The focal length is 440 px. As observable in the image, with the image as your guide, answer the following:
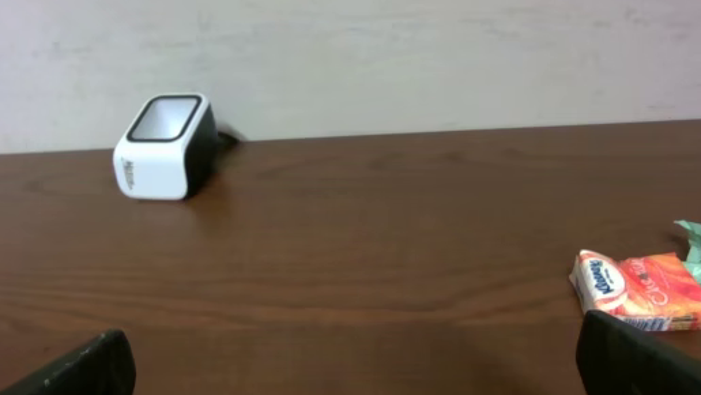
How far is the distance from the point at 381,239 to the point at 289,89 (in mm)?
275

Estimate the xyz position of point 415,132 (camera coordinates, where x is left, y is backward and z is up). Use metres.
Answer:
(-0.091, -0.616, 0.090)

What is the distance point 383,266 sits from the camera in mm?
380

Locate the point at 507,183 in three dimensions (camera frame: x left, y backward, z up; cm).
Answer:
(-17.1, -48.5, 1.6)

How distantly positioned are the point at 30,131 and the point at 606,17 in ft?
2.61

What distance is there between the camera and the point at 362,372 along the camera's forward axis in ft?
0.95

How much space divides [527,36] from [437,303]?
38.0 centimetres

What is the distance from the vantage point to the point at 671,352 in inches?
2.96

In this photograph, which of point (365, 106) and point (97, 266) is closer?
point (97, 266)

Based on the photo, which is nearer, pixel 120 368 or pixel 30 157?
pixel 120 368

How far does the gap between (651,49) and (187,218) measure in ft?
1.94

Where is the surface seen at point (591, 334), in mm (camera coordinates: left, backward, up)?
(-49, -90, -28)

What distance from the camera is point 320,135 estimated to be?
0.62 m

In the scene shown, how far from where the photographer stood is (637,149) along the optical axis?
21.05 inches

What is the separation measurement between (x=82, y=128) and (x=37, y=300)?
346mm

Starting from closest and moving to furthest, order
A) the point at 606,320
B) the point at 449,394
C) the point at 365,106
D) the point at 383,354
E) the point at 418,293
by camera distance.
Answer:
the point at 606,320
the point at 449,394
the point at 383,354
the point at 418,293
the point at 365,106

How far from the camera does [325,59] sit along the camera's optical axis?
0.56 meters

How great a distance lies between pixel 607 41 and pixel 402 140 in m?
0.28

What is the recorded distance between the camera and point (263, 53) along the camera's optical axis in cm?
56.3

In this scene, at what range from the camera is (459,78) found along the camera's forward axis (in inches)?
22.66

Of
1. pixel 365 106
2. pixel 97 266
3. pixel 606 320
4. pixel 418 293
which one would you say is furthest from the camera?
pixel 365 106

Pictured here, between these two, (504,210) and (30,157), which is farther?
(30,157)

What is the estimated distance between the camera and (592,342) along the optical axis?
0.294 feet
